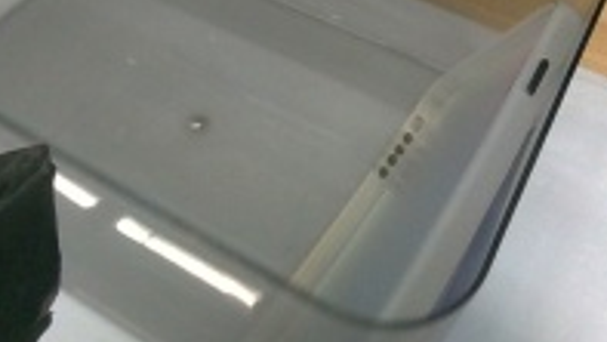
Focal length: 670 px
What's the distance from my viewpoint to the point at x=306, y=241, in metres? 0.24 metres
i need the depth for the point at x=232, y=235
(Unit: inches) 9 inches
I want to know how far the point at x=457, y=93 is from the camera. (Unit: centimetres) 29 centimetres
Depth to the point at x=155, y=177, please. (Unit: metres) 0.25 metres
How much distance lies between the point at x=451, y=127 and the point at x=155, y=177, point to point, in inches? 5 inches
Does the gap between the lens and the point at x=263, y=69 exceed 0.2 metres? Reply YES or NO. YES
